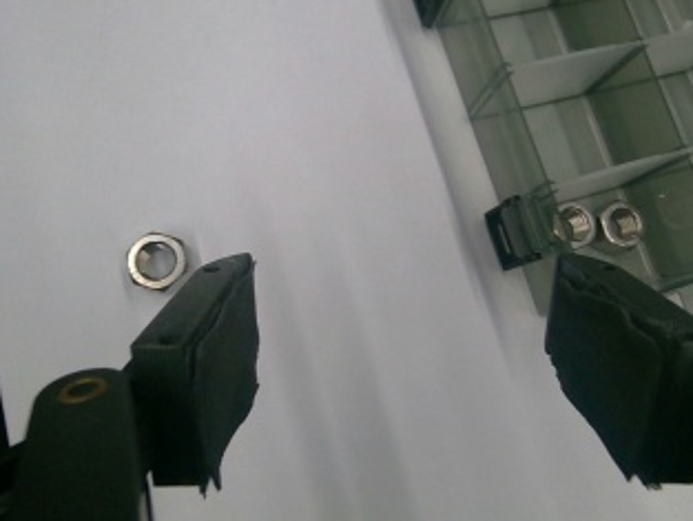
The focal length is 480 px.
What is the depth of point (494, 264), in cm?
21.1
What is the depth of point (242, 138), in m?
0.203
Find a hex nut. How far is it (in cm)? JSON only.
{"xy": [156, 247], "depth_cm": 18.9}
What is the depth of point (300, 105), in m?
0.210
